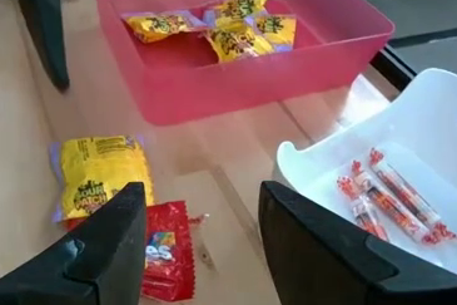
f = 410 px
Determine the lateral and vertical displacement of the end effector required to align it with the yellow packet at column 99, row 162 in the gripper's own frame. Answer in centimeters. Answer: Shift 6.6 cm left and 6.9 cm down.
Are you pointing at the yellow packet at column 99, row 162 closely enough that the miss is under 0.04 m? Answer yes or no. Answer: no
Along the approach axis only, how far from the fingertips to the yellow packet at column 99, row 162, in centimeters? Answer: The yellow packet at column 99, row 162 is 18.0 cm ahead.
